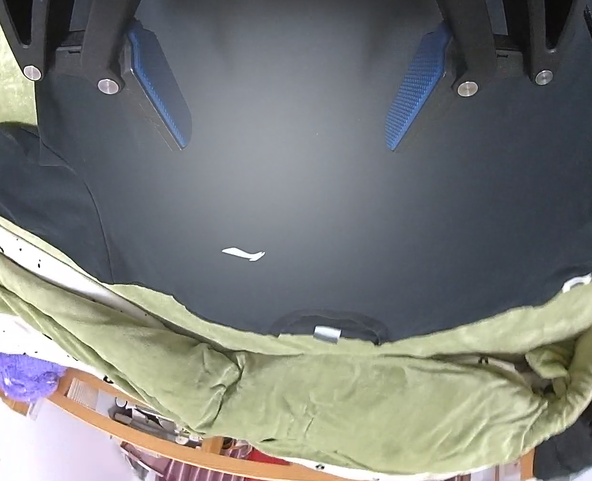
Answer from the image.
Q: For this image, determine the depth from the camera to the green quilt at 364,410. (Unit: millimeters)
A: It's about 469 mm away.
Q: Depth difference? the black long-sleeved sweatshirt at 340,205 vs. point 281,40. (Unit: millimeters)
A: by 90 mm
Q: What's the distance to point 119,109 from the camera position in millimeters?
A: Estimated at 183 mm.
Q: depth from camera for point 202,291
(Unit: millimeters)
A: I'd say 352 mm.
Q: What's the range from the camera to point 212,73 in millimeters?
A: Somewhere near 167 mm.
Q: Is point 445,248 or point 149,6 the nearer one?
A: Point 149,6 is closer.
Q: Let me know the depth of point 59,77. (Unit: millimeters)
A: Approximately 154 mm.
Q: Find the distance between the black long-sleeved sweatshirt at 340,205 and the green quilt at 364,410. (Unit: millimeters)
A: Around 424 mm.
